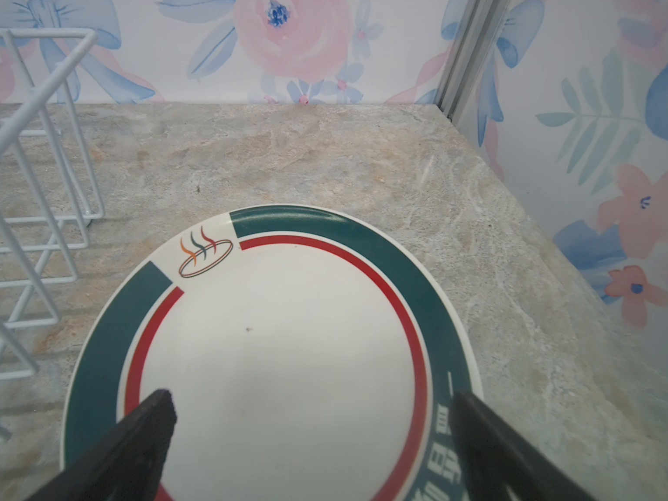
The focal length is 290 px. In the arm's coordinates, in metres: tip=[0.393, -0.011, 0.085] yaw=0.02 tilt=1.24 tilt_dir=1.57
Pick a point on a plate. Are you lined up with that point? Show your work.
Plate: pixel (297, 332)
Spot straight below the gripper: (301, 441)
Error right in the image: about -0.003 m
Error up in the image: about 0.047 m
Image right, in the arm's axes = (cos(yaw), sin(yaw)) = (cos(0.02), sin(0.02)) = (1.000, 0.020)
Image up, in the arm's axes = (-sin(yaw), cos(yaw)) = (-0.020, 1.000)
Move = error right * image right + error up * image up = -0.003 * (1.000, 0.020) + 0.047 * (-0.020, 1.000) = (-0.004, 0.047) m
New position = tip + move = (0.393, -0.011) + (-0.004, 0.047) = (0.389, 0.036) m
Distance to move = sqrt((-0.004)^2 + 0.047^2) = 0.047 m
Lined up (within 0.02 m)? 0.047 >= 0.02, so no
